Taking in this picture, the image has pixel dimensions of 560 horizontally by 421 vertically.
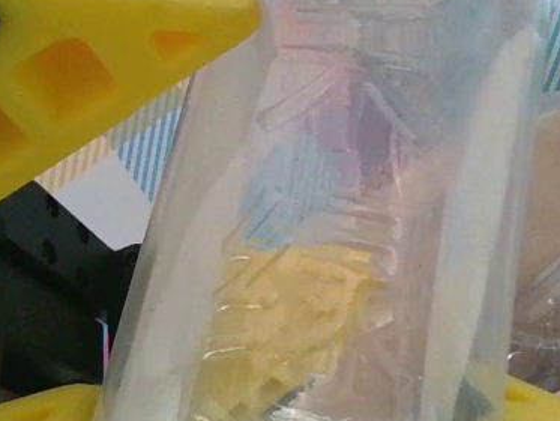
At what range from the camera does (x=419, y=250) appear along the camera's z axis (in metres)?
0.070

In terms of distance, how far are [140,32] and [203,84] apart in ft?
0.049

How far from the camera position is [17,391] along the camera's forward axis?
14.1cm

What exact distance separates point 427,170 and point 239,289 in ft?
0.088

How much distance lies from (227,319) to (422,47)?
0.043 meters

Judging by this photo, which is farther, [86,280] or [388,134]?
[86,280]

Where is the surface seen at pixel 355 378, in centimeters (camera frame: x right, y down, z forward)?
(0.8, 1.8, 6.5)

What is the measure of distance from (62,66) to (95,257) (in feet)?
0.359

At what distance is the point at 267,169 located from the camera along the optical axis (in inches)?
2.89

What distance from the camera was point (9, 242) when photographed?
13.4 cm

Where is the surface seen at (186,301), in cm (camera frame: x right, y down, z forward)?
(-1.1, 1.1, 7.0)

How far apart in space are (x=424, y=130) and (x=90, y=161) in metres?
0.499

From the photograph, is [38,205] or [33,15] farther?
[38,205]

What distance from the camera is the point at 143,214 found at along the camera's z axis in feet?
1.828

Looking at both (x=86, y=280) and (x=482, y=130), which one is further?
(x=86, y=280)

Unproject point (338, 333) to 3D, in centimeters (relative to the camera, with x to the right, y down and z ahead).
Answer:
(0.6, 1.3, 6.6)

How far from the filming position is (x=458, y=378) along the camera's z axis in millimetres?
68

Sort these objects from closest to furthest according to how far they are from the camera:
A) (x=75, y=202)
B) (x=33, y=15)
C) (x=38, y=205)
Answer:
(x=33, y=15) < (x=38, y=205) < (x=75, y=202)

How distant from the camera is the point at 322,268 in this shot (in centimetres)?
6.9

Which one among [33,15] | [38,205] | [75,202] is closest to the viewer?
[33,15]

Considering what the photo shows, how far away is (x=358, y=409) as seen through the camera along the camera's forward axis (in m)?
0.065

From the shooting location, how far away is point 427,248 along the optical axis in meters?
0.071

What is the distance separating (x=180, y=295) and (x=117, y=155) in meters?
0.496
